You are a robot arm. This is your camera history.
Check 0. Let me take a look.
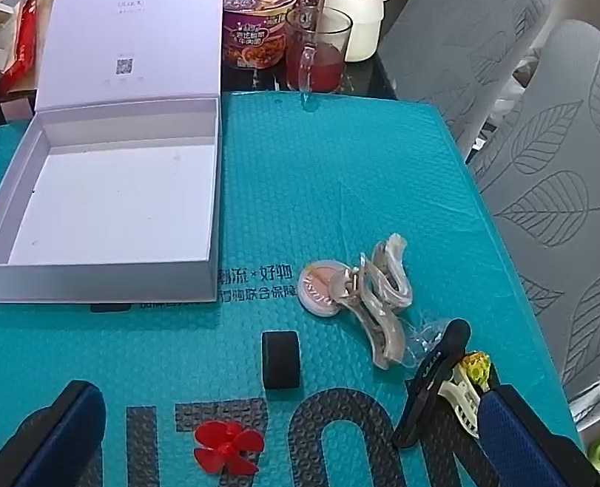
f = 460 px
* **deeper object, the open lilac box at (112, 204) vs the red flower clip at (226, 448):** the open lilac box
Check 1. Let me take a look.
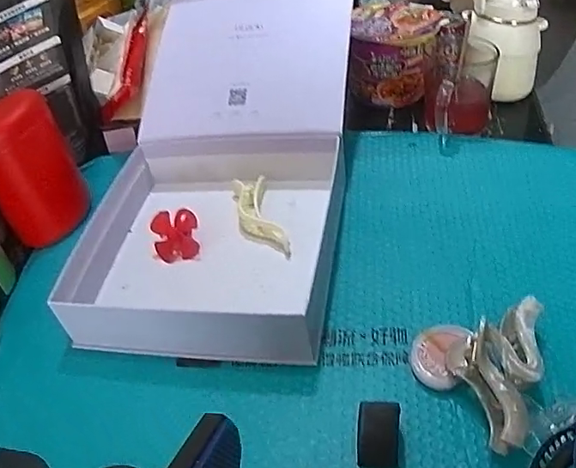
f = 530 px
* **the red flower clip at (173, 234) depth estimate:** 489 mm
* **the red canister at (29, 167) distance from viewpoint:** 499 mm
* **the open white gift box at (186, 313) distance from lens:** 376 mm
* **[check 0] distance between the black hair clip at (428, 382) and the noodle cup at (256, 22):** 500 mm
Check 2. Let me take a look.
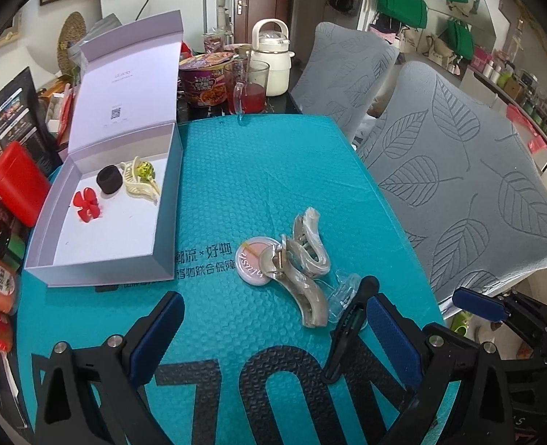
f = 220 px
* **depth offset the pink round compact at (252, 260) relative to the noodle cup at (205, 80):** -153 mm
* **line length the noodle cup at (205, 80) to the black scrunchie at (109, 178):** 280 mm
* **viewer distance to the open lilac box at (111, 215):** 259 mm
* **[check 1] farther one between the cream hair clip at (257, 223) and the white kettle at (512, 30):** the white kettle
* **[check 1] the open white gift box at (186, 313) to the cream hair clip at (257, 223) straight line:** 139 mm
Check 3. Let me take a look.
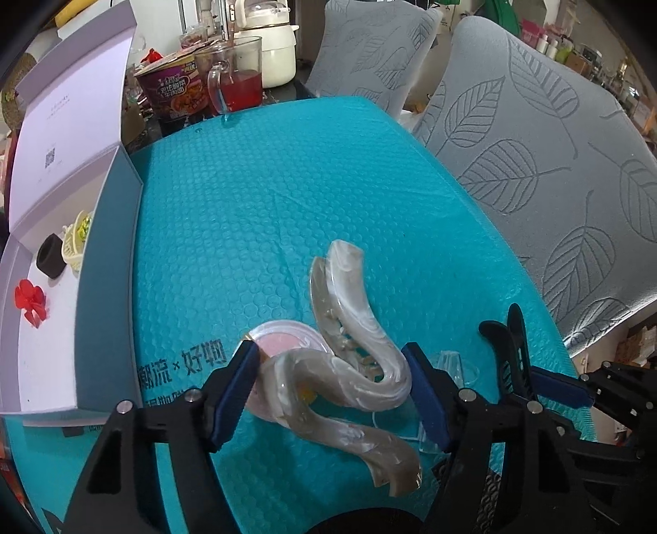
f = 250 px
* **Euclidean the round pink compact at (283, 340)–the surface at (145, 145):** 358 mm
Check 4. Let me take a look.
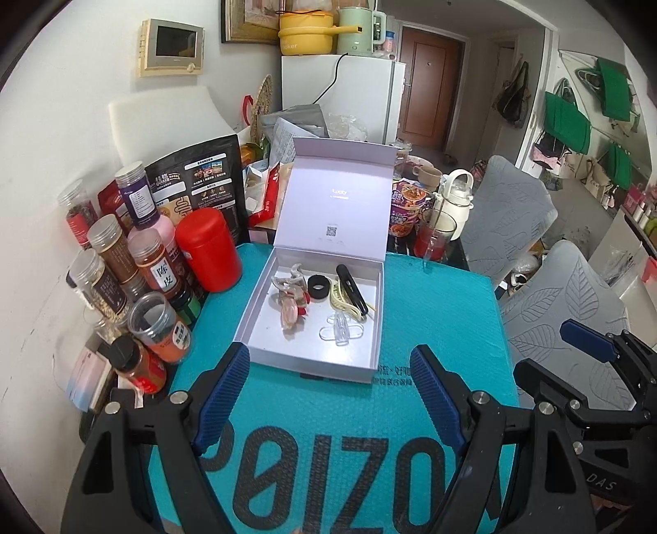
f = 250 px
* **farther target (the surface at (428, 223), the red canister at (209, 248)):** the surface at (428, 223)
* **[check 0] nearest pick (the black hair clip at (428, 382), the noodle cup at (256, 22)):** the black hair clip
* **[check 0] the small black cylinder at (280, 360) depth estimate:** 319 mm
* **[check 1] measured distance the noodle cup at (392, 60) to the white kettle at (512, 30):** 155 mm
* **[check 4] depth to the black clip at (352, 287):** 467 mm
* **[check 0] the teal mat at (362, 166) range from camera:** 502 mm
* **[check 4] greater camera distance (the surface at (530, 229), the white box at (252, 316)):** the surface at (530, 229)
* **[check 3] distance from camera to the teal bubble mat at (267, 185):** 192 mm
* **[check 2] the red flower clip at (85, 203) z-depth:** 237 mm
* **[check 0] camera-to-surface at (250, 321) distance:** 379 mm
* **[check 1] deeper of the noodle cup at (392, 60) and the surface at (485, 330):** the noodle cup at (392, 60)
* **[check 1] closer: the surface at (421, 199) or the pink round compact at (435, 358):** the pink round compact at (435, 358)
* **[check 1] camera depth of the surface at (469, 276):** 429 mm
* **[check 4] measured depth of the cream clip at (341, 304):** 463 mm
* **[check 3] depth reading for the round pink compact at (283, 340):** 128 mm
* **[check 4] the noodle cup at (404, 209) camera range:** 566 mm
